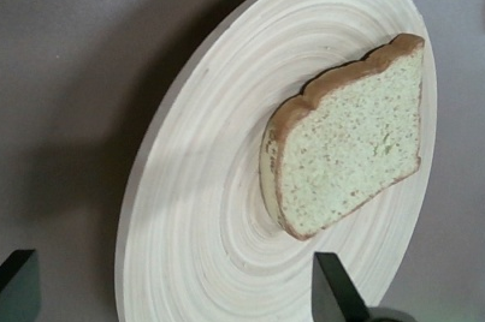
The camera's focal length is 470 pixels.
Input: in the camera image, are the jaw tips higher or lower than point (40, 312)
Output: higher
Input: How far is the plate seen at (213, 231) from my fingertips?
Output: 126 millimetres
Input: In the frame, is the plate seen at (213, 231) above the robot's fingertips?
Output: yes
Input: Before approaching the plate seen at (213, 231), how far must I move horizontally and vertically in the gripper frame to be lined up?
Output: 16 millimetres right / 28 millimetres down
